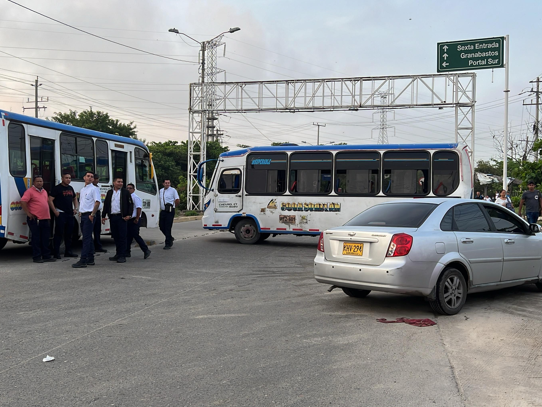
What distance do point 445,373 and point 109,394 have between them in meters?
2.72

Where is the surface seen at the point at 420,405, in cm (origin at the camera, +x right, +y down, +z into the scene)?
(105, 142, 403)

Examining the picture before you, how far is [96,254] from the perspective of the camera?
12.6 meters

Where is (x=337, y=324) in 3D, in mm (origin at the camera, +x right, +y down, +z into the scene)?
(745, 1361, 6424)

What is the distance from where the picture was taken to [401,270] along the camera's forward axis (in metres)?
6.61

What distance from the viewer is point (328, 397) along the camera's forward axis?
4100 mm

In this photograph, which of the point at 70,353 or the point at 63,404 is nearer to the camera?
the point at 63,404

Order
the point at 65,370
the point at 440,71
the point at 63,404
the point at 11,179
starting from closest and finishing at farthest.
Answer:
the point at 63,404
the point at 65,370
the point at 11,179
the point at 440,71

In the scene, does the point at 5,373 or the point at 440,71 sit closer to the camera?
the point at 5,373

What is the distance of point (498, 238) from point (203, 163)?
11453 millimetres

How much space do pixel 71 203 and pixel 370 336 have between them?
7.85 m

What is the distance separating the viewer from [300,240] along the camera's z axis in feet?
60.9

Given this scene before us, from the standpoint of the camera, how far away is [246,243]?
1642 centimetres

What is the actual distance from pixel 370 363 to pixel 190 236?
13.9 metres

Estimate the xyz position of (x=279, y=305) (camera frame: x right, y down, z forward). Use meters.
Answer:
(0.10, 1.33, 7.41)

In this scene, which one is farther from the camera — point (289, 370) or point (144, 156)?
point (144, 156)

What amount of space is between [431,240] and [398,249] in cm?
45

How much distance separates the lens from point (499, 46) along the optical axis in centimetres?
2542

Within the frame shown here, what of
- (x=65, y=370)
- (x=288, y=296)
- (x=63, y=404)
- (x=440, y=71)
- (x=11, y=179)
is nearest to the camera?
(x=63, y=404)

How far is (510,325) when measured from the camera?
6.55 meters

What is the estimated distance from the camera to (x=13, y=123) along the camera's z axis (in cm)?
1083

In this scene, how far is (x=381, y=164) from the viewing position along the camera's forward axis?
1538 cm

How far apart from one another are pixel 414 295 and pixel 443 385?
2459mm
